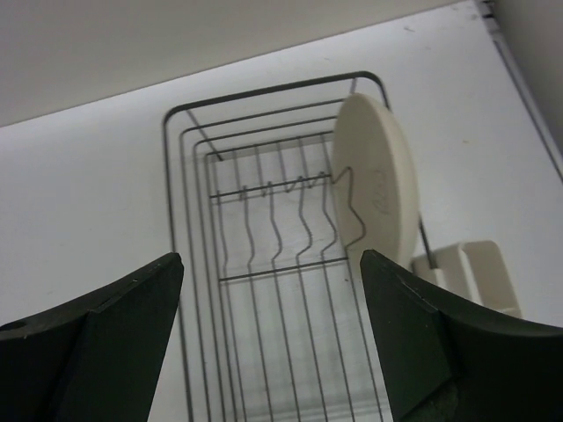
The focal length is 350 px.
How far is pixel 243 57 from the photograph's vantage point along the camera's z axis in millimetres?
525

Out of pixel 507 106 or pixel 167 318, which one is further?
pixel 507 106

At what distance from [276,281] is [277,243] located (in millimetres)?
49

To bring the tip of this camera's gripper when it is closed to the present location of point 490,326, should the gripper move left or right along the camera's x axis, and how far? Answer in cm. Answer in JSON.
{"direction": "right", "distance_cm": 4.6}

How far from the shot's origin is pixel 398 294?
10.2 centimetres

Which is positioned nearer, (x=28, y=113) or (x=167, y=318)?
(x=167, y=318)

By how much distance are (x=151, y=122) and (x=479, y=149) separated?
467 millimetres

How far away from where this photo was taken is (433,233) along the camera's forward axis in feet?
1.460

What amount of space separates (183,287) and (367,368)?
0.249m

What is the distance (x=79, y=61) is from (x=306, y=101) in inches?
12.17

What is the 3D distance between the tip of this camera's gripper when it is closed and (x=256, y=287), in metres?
0.304

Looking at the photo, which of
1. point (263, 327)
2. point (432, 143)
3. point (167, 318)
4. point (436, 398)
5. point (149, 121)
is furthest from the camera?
point (149, 121)

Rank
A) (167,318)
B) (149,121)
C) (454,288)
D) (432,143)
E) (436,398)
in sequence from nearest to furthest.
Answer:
(436,398)
(167,318)
(454,288)
(432,143)
(149,121)

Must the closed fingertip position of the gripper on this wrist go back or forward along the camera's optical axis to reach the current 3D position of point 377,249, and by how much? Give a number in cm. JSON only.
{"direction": "forward", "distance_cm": 16.9}

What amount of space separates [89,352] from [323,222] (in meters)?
0.391

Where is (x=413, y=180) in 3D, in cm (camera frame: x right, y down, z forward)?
(10.0, -2.5, 26.8)

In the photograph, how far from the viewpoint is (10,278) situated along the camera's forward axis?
470mm

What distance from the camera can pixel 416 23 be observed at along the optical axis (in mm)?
523

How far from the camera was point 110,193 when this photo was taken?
0.490 metres

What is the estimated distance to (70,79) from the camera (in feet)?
1.570

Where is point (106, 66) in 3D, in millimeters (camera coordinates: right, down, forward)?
(-243, -202, 473)

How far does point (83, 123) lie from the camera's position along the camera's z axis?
521 mm

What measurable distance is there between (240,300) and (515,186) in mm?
388

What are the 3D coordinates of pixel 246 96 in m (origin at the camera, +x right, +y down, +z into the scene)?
(-0.054, -0.174, 0.514)

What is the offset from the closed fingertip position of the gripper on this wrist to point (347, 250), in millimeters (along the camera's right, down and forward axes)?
(84, 25, 276)

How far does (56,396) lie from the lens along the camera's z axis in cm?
6.8
